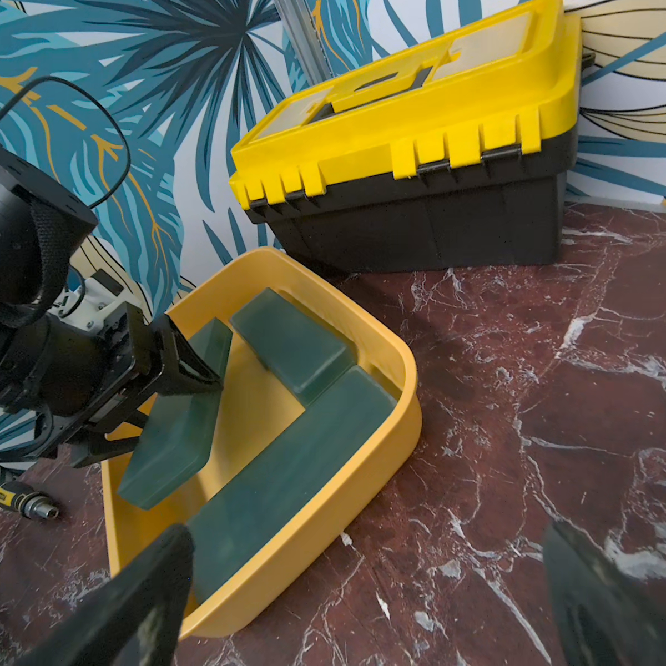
forward gap from the gripper tips along the gripper's pointing direction to the yellow bin located at (261,408) (centimetres) = 26.0
fingertip-to-yellow bin located at (261,408) lateral offset (centimetres; positive means left) = +11.3
